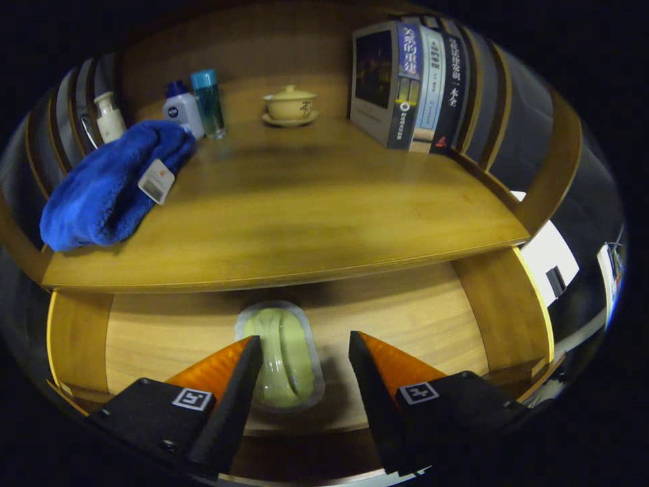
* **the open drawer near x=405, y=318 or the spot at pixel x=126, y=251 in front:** spot at pixel x=126, y=251
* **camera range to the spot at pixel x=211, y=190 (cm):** 18.7
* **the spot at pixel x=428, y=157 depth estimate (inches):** 10.3
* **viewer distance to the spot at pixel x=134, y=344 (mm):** 170
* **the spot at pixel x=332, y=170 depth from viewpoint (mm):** 214
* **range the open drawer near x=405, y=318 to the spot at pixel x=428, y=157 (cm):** 24.3
